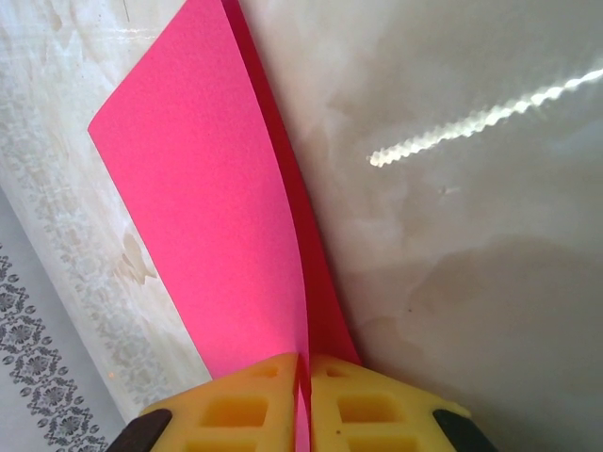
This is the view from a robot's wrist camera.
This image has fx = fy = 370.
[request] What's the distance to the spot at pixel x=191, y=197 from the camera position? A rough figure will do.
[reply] 0.11 m.
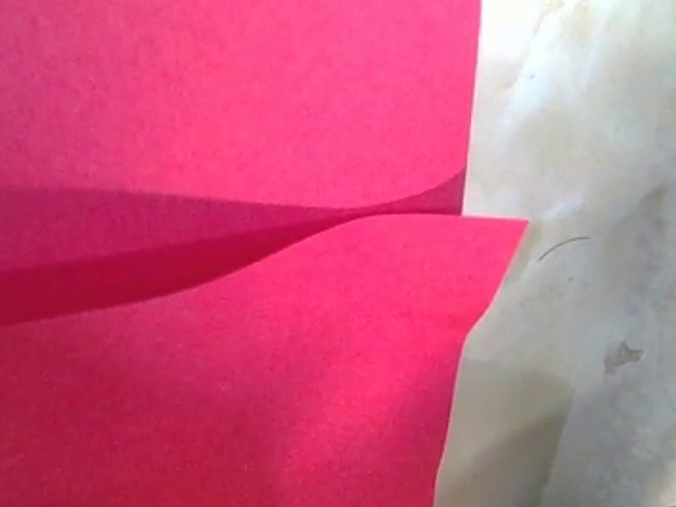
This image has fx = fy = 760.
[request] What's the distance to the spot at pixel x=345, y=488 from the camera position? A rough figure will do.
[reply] 0.09 m.
